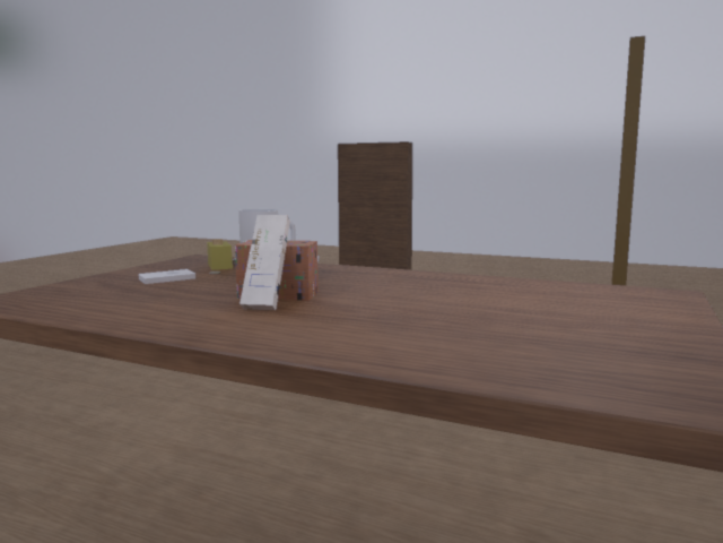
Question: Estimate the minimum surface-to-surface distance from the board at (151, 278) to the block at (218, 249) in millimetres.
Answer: 53 millimetres

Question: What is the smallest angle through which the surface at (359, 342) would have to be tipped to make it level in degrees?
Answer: 0 deg

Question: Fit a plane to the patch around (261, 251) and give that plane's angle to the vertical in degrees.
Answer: 37 deg

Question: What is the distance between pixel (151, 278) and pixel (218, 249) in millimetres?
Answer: 150 millimetres

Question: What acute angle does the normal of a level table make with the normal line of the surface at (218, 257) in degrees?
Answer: 90 deg

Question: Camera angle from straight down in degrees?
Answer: 80 deg

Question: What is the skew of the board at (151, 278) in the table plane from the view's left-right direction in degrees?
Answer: 33 deg

